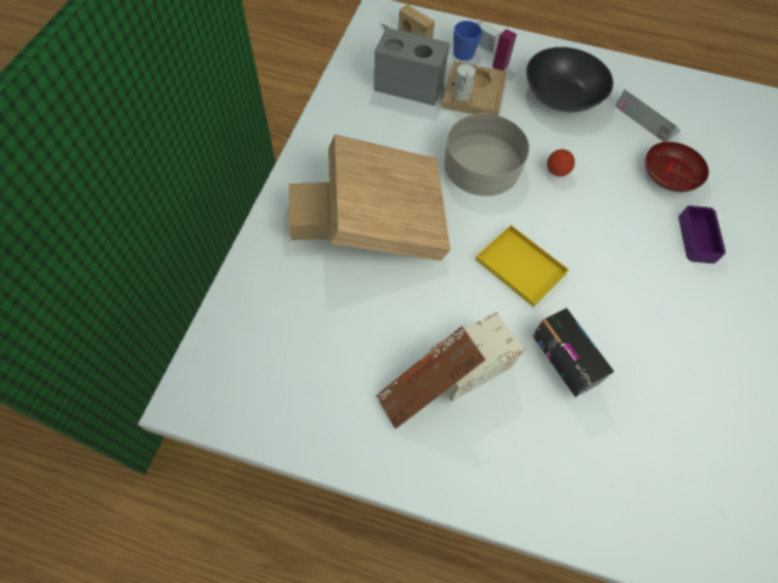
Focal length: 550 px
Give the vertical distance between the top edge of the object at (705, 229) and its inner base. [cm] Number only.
1.7

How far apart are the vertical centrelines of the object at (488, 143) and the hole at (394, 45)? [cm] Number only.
21.4

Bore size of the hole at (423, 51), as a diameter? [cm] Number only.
2.9

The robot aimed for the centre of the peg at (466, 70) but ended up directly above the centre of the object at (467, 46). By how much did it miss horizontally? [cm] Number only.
11.7

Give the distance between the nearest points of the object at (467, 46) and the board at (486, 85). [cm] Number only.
2.2

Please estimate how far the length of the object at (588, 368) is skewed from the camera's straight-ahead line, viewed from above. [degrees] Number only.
32

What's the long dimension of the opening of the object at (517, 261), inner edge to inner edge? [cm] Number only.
9.7

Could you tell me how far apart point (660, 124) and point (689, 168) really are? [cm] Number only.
8.1

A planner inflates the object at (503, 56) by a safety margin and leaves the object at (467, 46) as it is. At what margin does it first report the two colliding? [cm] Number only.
3.2

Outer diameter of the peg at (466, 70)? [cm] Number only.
2.7

